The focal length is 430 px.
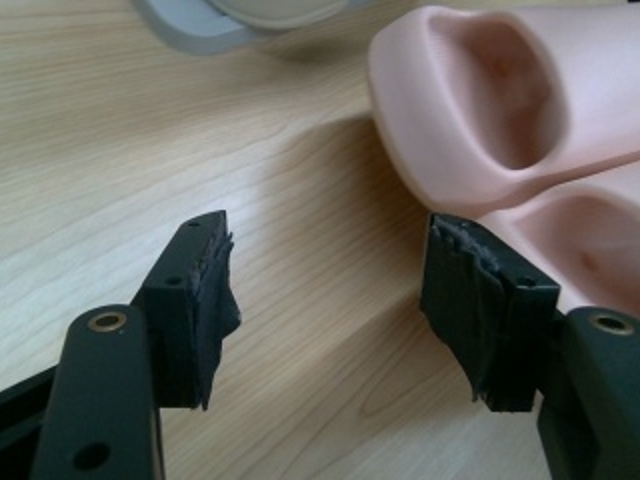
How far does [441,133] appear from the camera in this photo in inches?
6.24

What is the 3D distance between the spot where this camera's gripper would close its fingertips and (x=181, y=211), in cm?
8.6

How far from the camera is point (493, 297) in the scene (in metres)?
0.079

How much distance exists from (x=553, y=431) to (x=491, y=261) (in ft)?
0.097

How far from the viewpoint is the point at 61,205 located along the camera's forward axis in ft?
0.497

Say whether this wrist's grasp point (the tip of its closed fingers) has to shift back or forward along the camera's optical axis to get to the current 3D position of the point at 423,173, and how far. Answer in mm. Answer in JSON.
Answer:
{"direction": "forward", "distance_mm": 54}

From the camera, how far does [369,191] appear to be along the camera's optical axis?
0.226 m

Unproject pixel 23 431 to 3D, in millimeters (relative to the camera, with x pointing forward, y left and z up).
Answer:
(60, 44, -28)

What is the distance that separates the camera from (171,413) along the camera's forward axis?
14.6 centimetres

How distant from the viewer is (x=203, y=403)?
0.262 ft

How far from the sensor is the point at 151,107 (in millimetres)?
183

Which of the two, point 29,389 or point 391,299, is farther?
point 391,299

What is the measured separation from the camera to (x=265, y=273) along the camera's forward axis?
181mm

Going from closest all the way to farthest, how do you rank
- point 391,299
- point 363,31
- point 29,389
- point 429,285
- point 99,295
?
point 29,389 → point 429,285 → point 99,295 → point 391,299 → point 363,31

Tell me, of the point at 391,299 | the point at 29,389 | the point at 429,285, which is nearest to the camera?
the point at 29,389

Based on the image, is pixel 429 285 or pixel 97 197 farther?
pixel 97 197

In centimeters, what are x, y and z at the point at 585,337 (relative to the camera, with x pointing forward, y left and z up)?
(6.9, -4.0, -1.5)

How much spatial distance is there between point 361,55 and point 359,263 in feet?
0.440

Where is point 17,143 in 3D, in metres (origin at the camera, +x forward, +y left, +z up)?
(0.152, 0.113, 0.036)

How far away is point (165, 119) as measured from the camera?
185 mm

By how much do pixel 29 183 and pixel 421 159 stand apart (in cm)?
14.5

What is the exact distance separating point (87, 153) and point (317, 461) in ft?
0.488

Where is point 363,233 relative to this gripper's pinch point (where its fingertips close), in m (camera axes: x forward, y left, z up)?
(0.101, -0.020, 0.010)

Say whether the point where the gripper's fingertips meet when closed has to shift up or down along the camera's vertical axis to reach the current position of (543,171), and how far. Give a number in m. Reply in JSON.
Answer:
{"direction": "up", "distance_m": 0.032}

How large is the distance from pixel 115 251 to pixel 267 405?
8.1cm

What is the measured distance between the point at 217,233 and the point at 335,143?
0.145 m

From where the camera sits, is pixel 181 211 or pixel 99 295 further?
pixel 181 211
